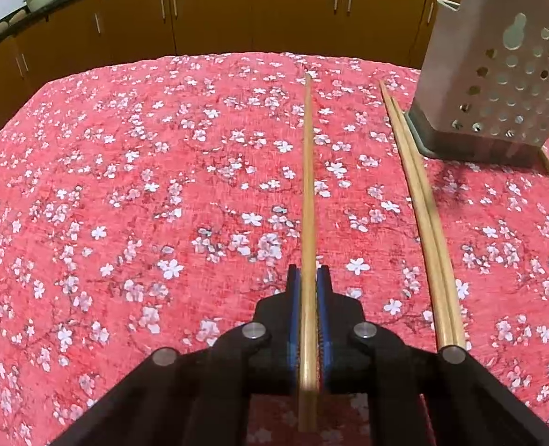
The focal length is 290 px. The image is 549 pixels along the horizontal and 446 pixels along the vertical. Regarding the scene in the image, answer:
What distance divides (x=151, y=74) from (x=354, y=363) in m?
0.324

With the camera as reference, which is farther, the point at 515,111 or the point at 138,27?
the point at 138,27

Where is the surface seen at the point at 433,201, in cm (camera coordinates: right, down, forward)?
(9.5, -1.2, 15.4)

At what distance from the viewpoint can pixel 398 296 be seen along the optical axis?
127 millimetres

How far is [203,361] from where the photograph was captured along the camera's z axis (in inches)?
2.67

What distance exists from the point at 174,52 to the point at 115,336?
142.7 centimetres

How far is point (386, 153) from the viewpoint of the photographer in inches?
7.31

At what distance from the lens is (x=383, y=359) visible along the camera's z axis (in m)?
0.060

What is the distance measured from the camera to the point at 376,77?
25.3 cm

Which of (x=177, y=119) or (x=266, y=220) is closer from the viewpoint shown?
(x=266, y=220)

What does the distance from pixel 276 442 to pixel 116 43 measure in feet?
5.295

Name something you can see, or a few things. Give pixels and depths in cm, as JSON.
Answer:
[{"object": "beige perforated utensil holder", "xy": [495, 87], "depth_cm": 12.9}, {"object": "wooden chopstick", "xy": [308, 190], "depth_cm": 16.1}]

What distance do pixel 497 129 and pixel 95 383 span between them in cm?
29.6

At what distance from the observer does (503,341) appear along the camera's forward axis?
104 millimetres

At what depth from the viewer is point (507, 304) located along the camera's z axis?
4.55 inches

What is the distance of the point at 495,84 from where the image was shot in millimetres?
127

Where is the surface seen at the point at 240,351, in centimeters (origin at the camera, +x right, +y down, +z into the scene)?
(-0.9, 3.2, 6.7)

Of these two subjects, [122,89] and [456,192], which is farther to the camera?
[122,89]
